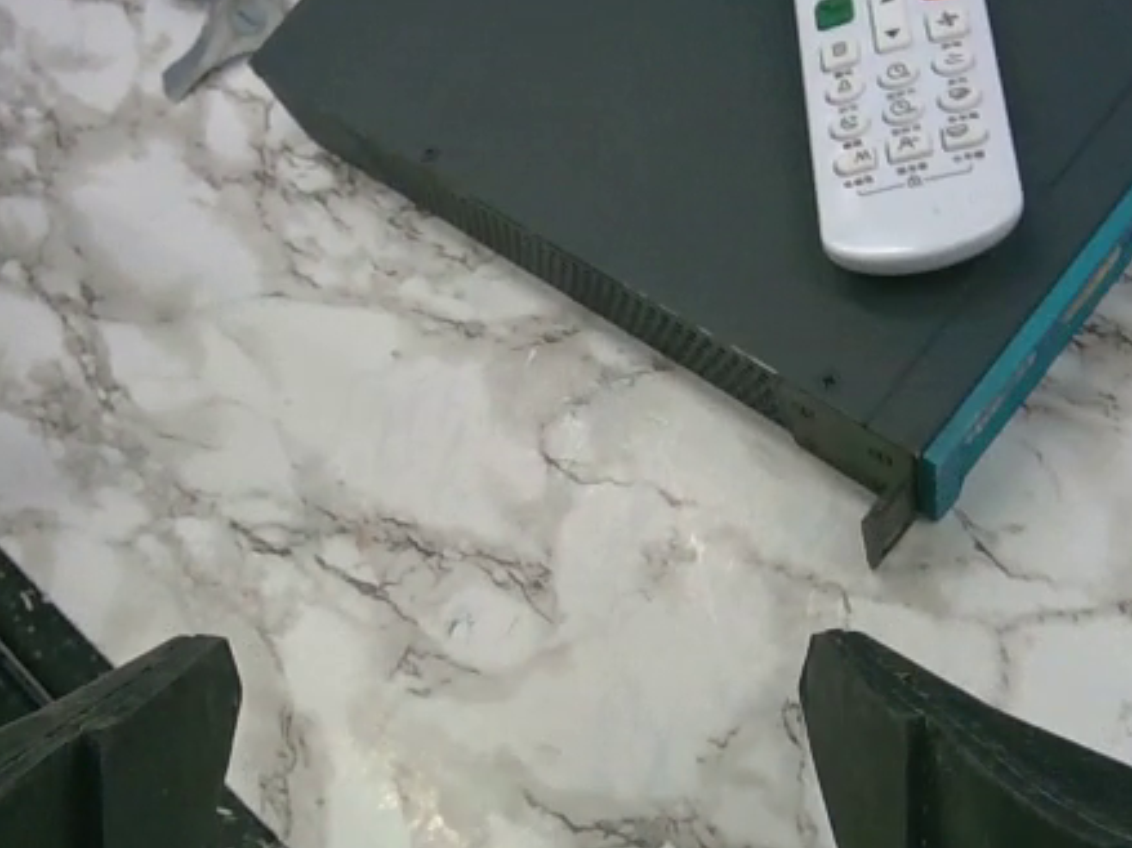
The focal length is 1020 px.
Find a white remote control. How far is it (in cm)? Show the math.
Pixel: (908, 122)
Opposite edges: (804, 93), (996, 71)
Apparent size = sqrt((996 - 804)^2 + (93 - 71)^2) = 193 px
True size: about 4.6 cm
Depth = focal length * true size / apparent size = 1020 * 4.6 / 193 = 24.3 cm
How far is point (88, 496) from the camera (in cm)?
39.2
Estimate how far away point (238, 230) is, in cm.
40.9
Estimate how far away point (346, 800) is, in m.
0.31
